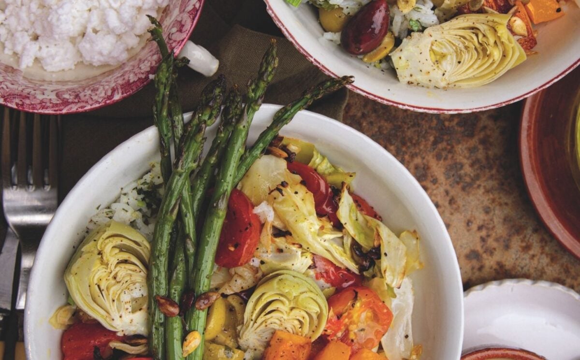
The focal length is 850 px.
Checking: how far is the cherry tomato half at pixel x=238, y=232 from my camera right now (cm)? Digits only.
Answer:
37.5
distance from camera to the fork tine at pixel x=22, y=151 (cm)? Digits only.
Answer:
42.4
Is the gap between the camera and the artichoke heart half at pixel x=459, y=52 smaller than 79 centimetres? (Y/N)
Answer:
Y
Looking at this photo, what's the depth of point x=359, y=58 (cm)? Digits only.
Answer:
40.4
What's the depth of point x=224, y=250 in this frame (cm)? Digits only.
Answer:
37.9
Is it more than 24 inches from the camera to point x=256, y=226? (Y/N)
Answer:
N
